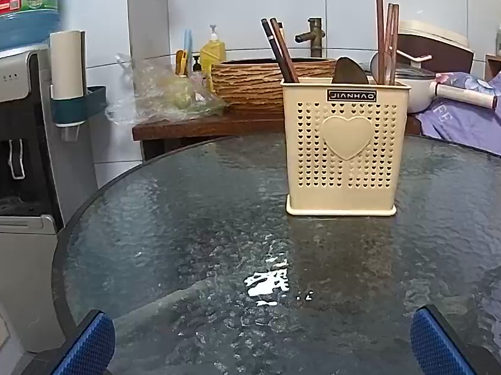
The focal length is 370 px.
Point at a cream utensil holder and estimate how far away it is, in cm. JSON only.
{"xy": [346, 148], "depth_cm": 39.7}
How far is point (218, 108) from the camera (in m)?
1.024
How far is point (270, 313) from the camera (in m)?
0.290
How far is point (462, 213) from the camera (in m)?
0.430
